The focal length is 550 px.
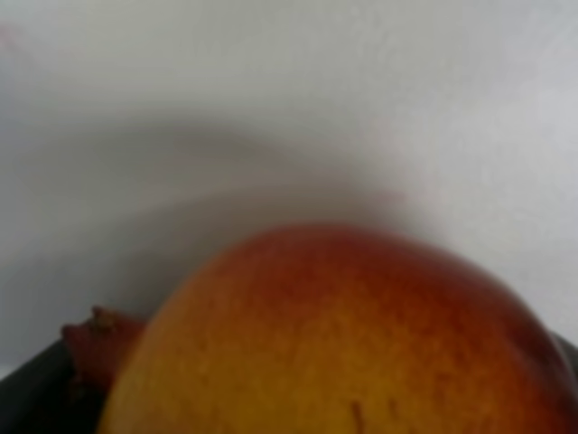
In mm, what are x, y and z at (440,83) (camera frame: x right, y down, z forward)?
(29, -24, 104)

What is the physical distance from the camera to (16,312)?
11.4 cm

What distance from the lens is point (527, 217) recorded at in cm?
11.4

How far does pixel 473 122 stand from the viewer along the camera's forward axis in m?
0.11

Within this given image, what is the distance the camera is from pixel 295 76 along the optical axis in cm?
10.1

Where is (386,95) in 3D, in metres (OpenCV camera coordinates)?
(0.018, -0.022, 0.104)

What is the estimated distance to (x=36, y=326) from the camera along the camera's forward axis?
0.379ft

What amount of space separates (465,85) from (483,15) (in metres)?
0.01

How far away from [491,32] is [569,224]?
4.4cm

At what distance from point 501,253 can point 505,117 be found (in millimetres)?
29

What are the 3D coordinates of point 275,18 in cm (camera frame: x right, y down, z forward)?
(-0.2, -3.5, 9.8)

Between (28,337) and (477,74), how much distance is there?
10.4 centimetres

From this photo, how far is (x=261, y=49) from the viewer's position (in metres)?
0.10

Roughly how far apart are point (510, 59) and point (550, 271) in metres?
0.05

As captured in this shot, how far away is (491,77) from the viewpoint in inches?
4.08

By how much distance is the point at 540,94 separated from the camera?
0.346 feet

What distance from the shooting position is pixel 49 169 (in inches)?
4.12
